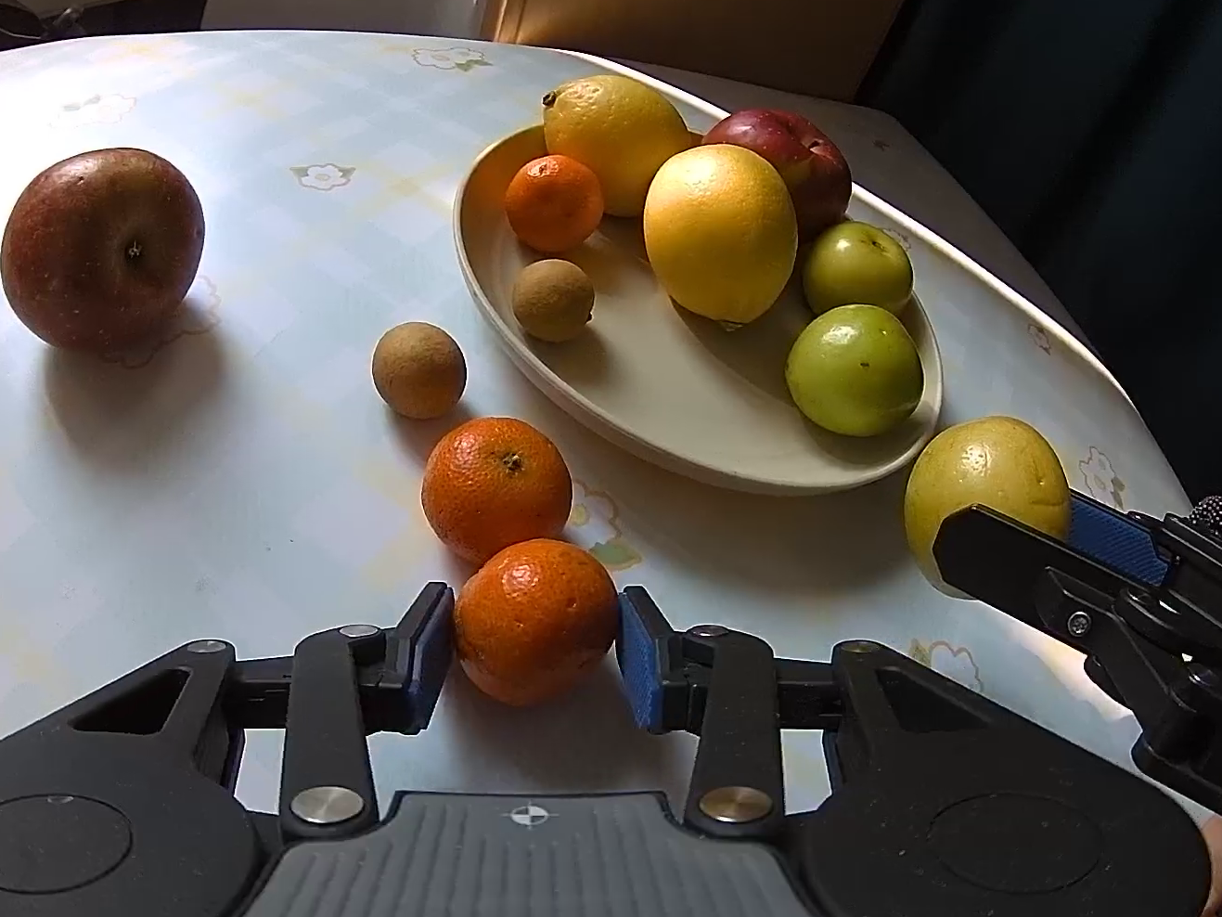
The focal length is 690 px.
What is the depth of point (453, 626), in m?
0.132
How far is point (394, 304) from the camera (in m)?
0.224
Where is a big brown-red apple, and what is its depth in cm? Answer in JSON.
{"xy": [809, 161], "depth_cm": 24.0}
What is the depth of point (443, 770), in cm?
14.4
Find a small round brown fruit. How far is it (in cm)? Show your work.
Location: (417, 363)
Endpoints: (418, 322), (418, 419)
Size in pixels = 419 - 322 = 97 px
True size ≈ 2.7 cm
Depth = focal length × true size / size in pixels = 690 × 2.7 / 97 = 19.2 cm
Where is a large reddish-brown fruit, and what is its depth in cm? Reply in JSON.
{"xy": [103, 241], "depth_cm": 15.3}
